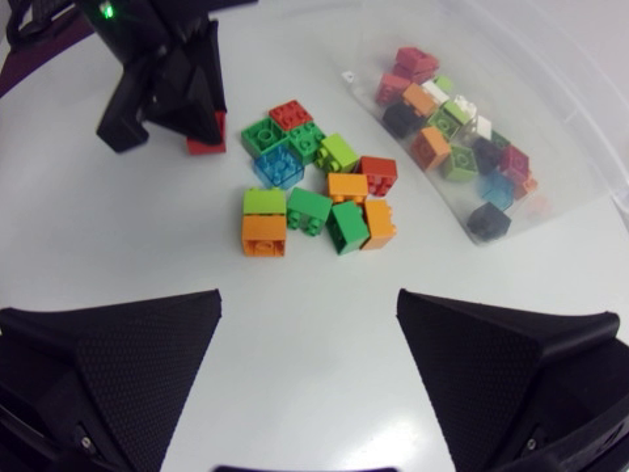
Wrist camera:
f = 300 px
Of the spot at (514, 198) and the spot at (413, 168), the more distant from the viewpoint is the spot at (413, 168).
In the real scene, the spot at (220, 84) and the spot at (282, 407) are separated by 10.4 inches, point to point.
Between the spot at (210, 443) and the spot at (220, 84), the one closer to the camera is the spot at (210, 443).
